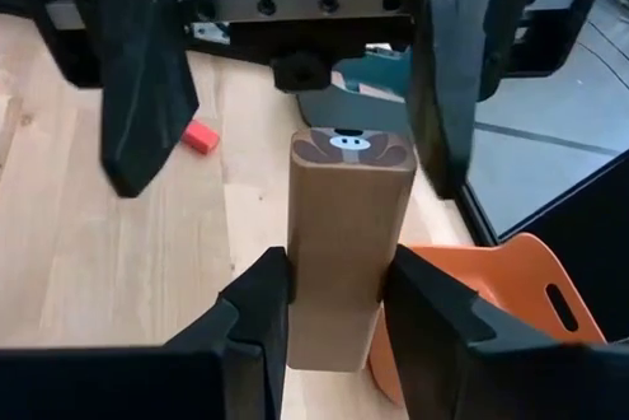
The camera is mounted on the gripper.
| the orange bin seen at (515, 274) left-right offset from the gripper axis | 21.8 centimeters to the right. |
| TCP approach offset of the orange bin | 27.1 centimeters. |
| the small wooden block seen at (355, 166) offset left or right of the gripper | 0.2 centimeters to the right. |
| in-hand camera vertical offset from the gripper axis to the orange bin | 17.2 centimeters down. |
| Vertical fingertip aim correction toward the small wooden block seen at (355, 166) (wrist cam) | Up. |
